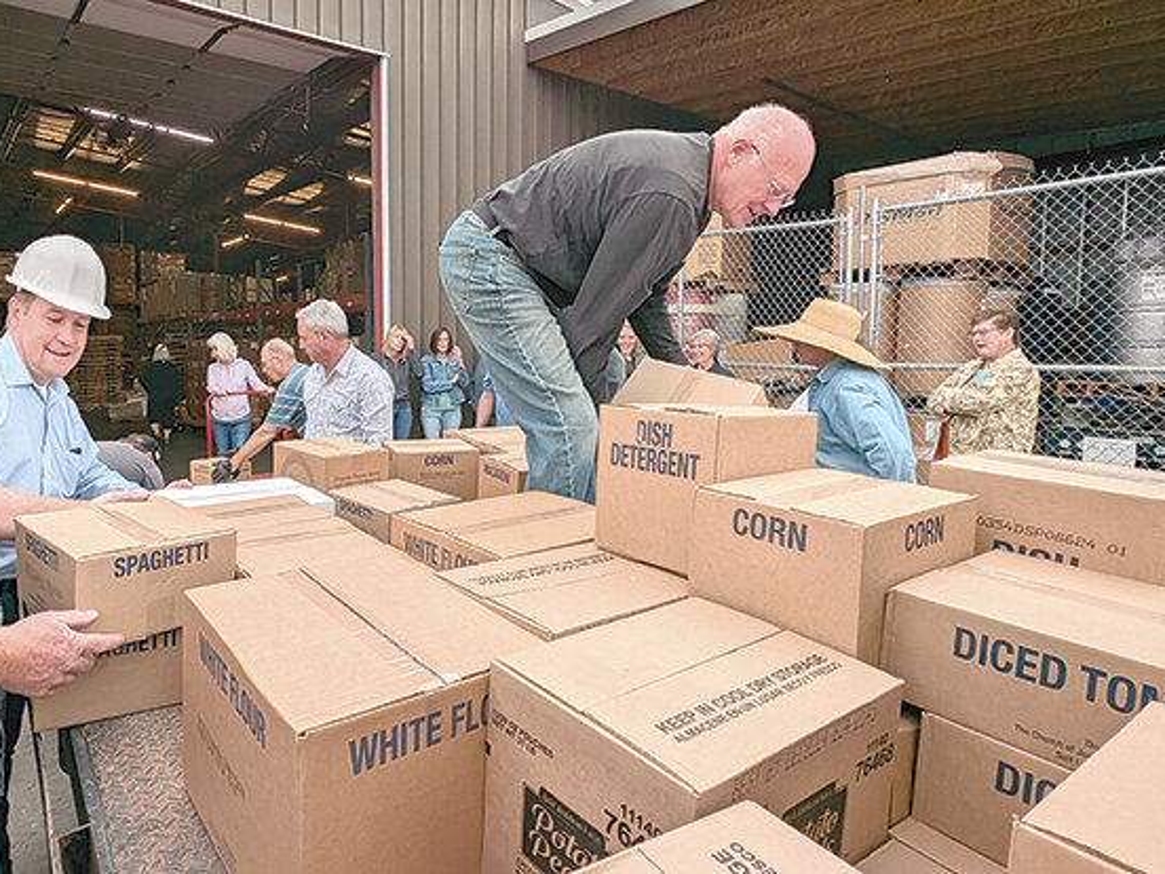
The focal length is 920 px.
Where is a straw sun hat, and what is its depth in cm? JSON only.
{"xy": [830, 332], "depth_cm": 223.8}
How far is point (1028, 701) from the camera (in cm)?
93.8
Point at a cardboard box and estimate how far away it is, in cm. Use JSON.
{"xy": [1085, 511], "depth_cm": 114.8}
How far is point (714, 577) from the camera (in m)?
1.134
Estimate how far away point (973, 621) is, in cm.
97.2
